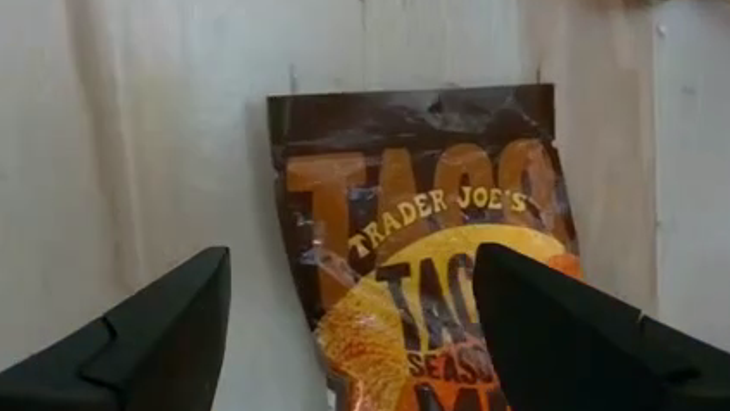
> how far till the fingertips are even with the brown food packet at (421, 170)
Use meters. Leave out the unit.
0.023
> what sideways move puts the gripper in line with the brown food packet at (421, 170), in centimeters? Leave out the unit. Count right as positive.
1.6
